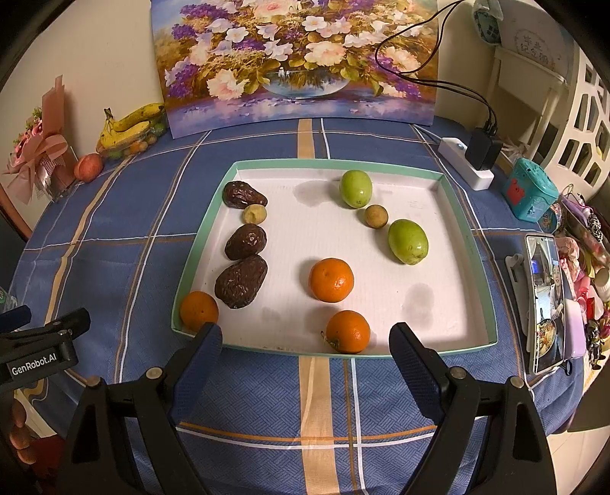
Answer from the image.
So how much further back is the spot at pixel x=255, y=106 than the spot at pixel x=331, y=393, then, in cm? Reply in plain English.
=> Depth difference is 22.4 cm.
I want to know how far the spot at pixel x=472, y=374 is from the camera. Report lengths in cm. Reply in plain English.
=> I'd say 16.0 cm.
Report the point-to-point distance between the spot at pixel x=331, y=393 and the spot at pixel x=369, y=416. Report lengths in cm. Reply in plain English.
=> Straight line: 3.8 cm.
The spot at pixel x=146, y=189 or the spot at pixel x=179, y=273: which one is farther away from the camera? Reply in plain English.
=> The spot at pixel x=146, y=189 is further.
